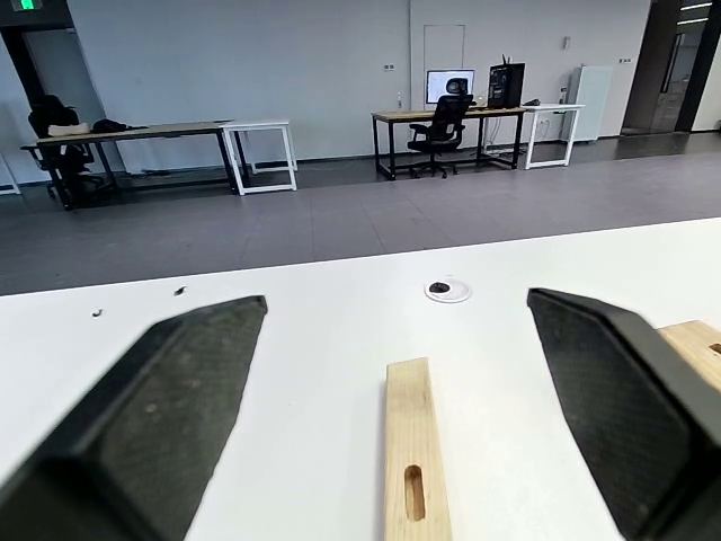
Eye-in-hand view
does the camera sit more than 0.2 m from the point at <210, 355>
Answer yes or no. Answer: No
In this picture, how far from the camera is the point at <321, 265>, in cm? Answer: 49.4 cm
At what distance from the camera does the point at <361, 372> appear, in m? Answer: 0.313 m
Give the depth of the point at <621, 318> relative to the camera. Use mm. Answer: 66 mm
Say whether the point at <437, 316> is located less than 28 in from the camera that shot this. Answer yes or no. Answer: Yes
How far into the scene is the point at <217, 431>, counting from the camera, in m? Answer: 0.071 m
